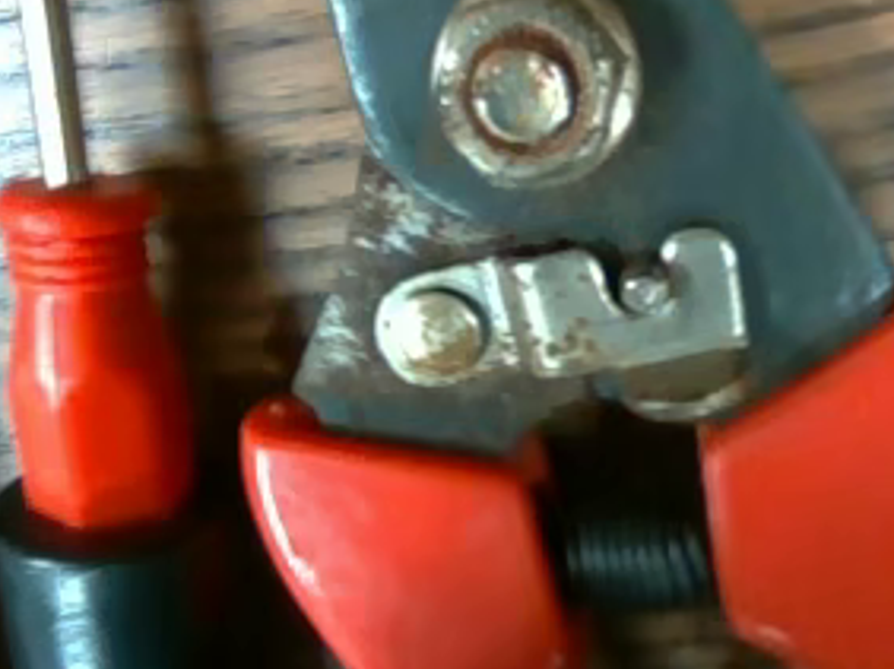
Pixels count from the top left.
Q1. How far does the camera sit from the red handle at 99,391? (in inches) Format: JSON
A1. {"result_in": 2.7}

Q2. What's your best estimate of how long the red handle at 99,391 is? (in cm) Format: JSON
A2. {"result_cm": 2.4}

